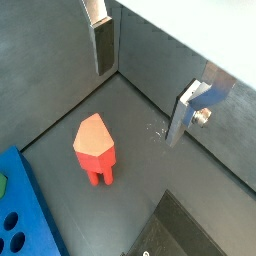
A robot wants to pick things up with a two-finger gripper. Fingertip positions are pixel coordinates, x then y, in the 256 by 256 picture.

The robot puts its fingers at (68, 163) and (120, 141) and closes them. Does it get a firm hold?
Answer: Yes

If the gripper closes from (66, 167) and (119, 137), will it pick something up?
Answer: Yes

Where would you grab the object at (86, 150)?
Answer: [[71, 162], [116, 142]]

